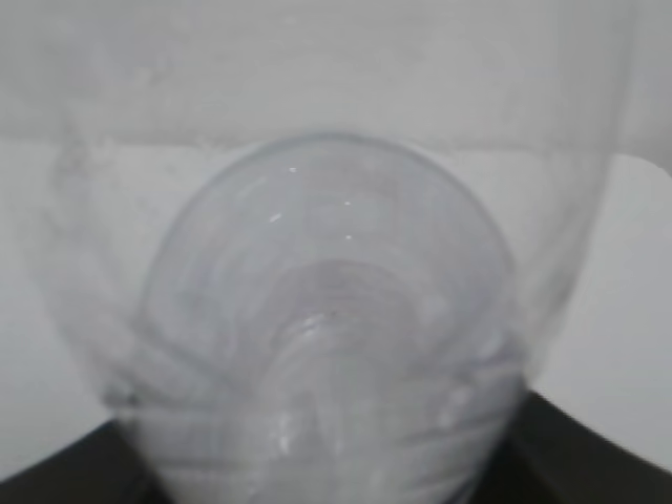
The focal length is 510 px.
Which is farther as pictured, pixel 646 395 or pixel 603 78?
pixel 603 78

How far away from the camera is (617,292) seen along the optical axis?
305mm

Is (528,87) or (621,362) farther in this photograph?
(528,87)

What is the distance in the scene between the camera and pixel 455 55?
0.38 metres

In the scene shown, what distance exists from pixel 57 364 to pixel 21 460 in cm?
4.8

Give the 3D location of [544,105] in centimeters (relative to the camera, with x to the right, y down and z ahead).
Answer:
(16.1, -9.9, 40.5)

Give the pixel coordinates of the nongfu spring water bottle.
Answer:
(327,348)

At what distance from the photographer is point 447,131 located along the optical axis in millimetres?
413

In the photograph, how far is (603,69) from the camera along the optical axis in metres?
0.39

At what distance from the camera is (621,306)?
29.7 cm

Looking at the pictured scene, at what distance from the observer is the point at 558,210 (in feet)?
1.19

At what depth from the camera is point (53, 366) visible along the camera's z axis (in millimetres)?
253

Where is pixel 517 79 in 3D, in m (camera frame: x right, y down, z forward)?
(0.135, -0.115, 0.390)

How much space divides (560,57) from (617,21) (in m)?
0.04

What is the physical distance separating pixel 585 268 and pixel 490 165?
116mm

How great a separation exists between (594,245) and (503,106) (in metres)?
0.13

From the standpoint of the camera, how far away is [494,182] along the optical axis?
0.39m
